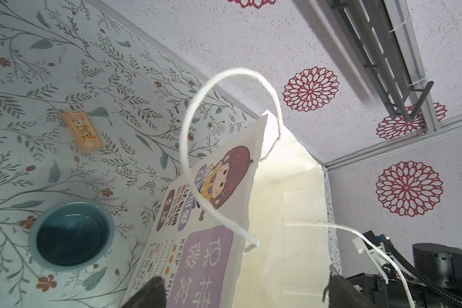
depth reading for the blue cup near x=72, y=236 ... 273 mm
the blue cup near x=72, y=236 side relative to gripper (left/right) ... Left
